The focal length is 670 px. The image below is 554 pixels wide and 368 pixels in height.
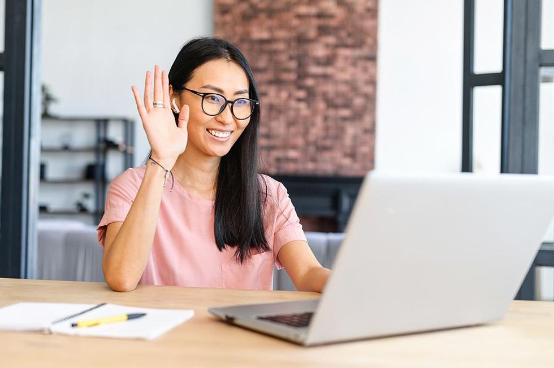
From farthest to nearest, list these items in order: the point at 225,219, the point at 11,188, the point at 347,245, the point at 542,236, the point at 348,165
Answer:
the point at 348,165, the point at 11,188, the point at 225,219, the point at 542,236, the point at 347,245

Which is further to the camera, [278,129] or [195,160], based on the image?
[278,129]

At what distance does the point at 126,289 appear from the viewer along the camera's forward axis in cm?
142

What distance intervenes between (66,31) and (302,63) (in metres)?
2.89

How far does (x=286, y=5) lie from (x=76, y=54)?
8.55 ft

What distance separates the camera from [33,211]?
2.49 meters

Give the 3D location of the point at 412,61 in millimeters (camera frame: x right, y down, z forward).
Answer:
(1488, -1339, 7332)

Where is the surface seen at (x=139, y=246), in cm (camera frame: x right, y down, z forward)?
(-32, 14, 154)

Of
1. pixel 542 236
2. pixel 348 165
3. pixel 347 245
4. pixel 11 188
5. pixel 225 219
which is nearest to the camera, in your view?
pixel 347 245

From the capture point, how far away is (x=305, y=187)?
7.21m

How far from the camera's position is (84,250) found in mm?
3484

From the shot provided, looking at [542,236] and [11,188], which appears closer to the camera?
[542,236]

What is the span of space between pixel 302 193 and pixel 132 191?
18.0 ft

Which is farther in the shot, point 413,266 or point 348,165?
point 348,165

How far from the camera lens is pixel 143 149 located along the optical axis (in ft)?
25.7

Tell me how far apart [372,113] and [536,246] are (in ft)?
20.5

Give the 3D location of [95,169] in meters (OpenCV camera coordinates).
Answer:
(-2.05, -0.17, 7.58)

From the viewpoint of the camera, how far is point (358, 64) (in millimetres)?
7250

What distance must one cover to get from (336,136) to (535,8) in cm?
509

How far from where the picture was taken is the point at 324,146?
7270 mm

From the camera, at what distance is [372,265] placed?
89 cm

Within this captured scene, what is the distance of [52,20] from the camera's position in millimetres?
7980

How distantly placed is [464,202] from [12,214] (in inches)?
76.1
